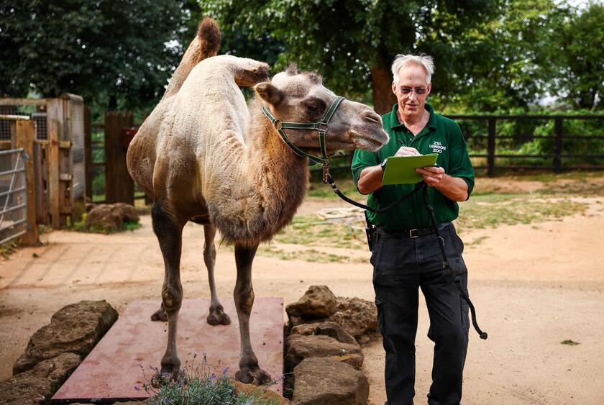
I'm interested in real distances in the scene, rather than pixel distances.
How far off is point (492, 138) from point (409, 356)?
53.5 feet

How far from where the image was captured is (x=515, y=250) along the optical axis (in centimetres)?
956

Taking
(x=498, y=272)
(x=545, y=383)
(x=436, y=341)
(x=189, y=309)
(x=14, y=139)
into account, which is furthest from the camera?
(x=14, y=139)

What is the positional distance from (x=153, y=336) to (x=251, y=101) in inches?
93.9

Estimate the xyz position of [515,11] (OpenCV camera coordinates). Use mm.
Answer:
(9295, -8280, 26406)

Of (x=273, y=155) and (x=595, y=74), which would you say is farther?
(x=595, y=74)

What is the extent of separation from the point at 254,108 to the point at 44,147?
8.38m

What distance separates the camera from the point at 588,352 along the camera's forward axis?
5211 mm

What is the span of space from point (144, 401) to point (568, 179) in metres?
16.3

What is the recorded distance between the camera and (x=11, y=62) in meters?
19.1

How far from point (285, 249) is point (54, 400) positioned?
245 inches

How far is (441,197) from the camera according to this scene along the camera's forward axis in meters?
3.50

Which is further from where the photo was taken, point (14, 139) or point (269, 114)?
point (14, 139)

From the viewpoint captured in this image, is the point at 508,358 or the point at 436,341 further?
the point at 508,358

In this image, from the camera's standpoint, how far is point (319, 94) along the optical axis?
3545 millimetres

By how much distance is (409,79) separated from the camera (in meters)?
3.40

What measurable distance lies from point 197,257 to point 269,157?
6.18m

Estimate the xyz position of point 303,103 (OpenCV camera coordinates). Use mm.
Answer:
(11, -580, 3553)

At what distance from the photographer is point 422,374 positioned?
16.1 feet

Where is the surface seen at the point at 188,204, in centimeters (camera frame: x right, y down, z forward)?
(-84, 2, 450)

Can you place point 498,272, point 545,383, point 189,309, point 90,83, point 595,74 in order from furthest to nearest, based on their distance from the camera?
point 595,74, point 90,83, point 498,272, point 189,309, point 545,383

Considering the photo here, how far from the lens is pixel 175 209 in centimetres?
453

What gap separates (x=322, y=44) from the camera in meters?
15.9
